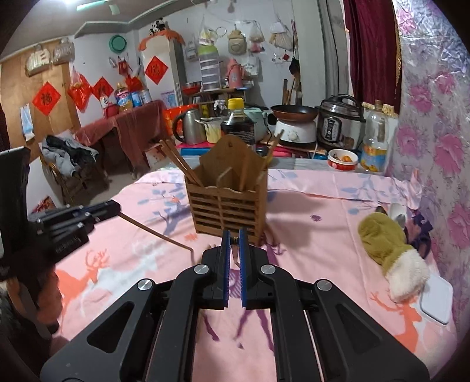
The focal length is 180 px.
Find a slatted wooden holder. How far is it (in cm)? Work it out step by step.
Pixel: (222, 204)
Endpoints: (222, 232), (230, 135)
Size in pixels = √((230 − 222)² + (232 − 135)²) = 97 px
Physical size ≈ 19.2 cm
Depth = focal length × physical size ÷ size in pixels = 180 × 19.2 ÷ 97 = 35.6 cm
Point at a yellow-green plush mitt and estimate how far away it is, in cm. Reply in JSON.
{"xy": [387, 236], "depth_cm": 23.4}
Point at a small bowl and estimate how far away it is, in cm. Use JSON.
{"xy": [338, 164], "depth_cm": 55.3}
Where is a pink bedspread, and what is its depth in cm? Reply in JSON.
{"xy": [315, 210], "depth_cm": 41.0}
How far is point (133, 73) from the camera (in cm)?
219.3
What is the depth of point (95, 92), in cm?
173.1
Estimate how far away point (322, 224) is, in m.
0.363
